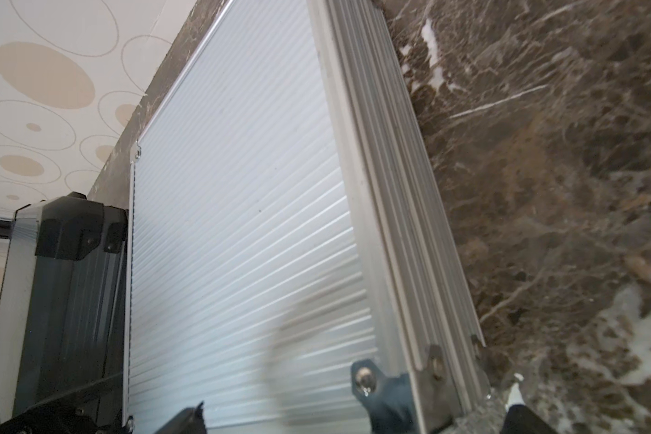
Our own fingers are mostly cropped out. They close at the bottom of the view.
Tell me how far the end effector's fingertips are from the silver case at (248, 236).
approx. 3.5 in
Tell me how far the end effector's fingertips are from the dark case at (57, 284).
approx. 10.8 in
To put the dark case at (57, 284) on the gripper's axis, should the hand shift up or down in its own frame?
down
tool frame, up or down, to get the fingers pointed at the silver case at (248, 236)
up
